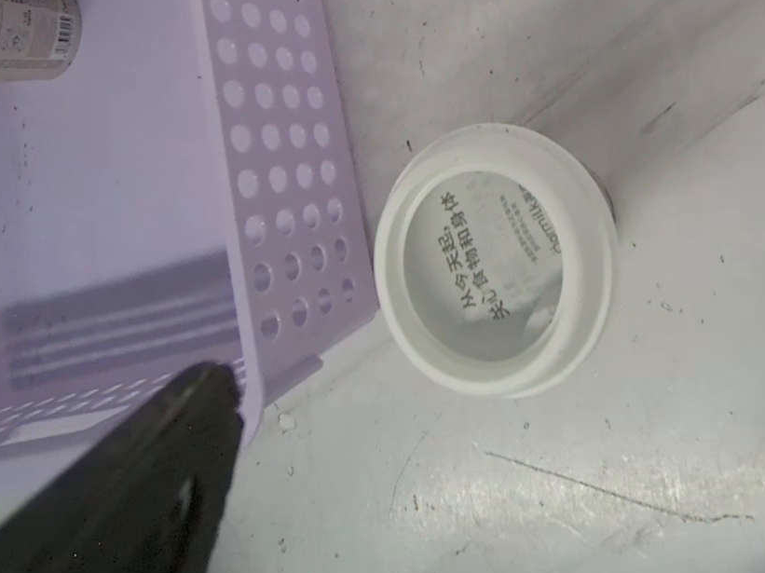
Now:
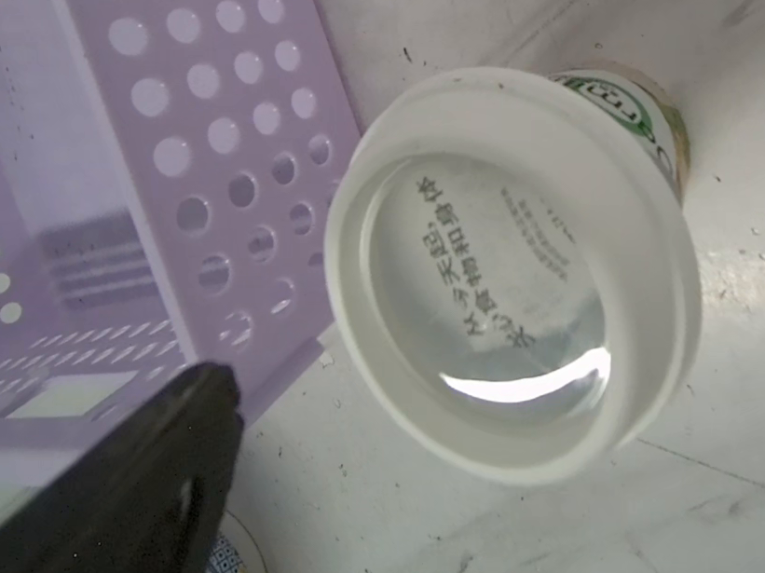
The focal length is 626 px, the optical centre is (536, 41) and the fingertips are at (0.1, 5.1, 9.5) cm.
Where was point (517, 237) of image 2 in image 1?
[508, 228]
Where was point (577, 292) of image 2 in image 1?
[543, 272]
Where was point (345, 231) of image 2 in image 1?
[391, 230]
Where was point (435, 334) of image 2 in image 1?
[440, 310]
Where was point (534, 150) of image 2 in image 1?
[527, 167]
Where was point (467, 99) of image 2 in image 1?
[484, 137]
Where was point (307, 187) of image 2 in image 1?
[323, 234]
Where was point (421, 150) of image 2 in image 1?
[450, 171]
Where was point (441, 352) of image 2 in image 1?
[443, 322]
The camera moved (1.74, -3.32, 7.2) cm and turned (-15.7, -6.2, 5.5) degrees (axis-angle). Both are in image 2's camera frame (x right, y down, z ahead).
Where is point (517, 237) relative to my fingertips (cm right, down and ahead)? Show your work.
Same point in image 1: (508, 228)
Lens distortion: small
Corrected for the turn = (508, 228) rotated by (15.7, 6.2, -5.5) degrees = (585, 50)
Shift in y = 50 - 237 = -187 px
Pixels from centre = 50 - 41 = 9 px
Depth = (focal length * move down - pixels from centre * move ahead) / shift = (626 * (-3.32) - 9 * 7.2) / (-187) = (-2078.32 - 64.8) / (-187) = -2143.12 / (-187) = 11.5 cm
Right of the camera ≈ -0.3 cm
Down from the camera ≈ 3.3 cm
Offset = (right, down, depth) - fingertips = (-0.3, 3.3, 11.5) - (0.1, 5.1, 9.5) = (-0.4, -1.8, 2.0) cm
Between the fingers? no
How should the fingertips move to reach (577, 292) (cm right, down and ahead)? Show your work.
Same point in image 1: (543, 272)
Lens distortion: small
Corrected for the turn = (543, 272) rotated by (15.7, 6.2, -5.5) degrees = (622, 87)
Shift in y = 87 - 292 = -205 px
Pixels from centre = 87 - 41 = 46 px
Depth = (focal length * move down - pixels from centre * move ahead) / shift = (626 * (-3.32) - 46 * 7.2) / (-205) = (-2078.32 - 331.2) / (-205) = -2409.52 / (-205) = 11.8 cm
Right of the camera ≈ 0.8 cm
Down from the camera ≈ 4.4 cm
Offset = (right, down, depth) - fingertips = (0.8, 4.4, 11.8) - (0.1, 5.1, 9.5) = (0.7, -0.7, 2.3) cm
Between the fingers? no
